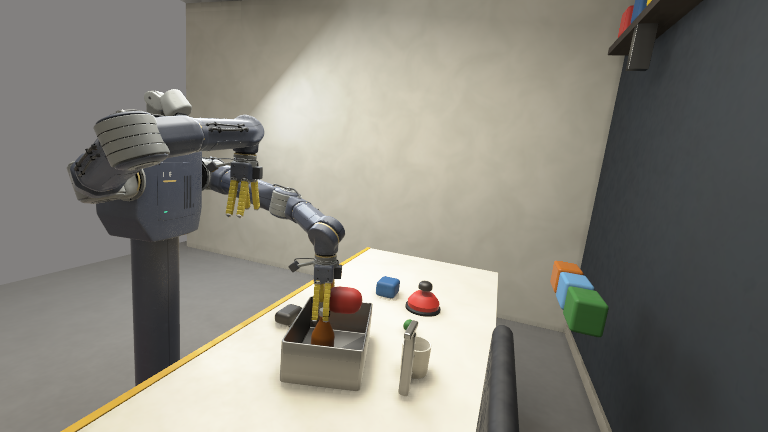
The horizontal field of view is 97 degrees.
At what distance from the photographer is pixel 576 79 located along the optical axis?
2816 mm

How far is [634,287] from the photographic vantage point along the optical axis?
1864 mm

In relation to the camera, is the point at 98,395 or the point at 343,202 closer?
the point at 98,395

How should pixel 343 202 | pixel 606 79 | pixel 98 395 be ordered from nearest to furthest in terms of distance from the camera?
pixel 98 395
pixel 606 79
pixel 343 202

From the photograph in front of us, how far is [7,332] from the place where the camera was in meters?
2.318

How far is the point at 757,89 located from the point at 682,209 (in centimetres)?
53.1

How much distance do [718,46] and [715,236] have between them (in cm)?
81.9

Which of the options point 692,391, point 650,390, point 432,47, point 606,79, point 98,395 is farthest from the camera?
point 432,47

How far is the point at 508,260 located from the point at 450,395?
2.450 metres

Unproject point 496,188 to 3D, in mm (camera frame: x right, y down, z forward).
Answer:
(1025, -251, 3134)

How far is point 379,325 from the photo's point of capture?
1.282 m

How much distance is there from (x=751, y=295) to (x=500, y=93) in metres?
2.370

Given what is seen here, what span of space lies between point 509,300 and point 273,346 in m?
2.665

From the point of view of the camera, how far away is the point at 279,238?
3.980 metres

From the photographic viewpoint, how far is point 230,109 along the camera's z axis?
3.955 m

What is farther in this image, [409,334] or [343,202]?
[343,202]

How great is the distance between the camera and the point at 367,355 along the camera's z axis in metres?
1.085

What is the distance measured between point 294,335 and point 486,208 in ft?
8.280

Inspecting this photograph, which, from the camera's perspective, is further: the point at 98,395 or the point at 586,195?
the point at 586,195

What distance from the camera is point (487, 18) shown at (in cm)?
296.7

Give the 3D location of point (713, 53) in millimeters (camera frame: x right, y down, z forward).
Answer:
(1398, -689, 1459)

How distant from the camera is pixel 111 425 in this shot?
0.738 meters

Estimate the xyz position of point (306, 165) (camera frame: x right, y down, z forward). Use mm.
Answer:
(-842, -548, 3735)
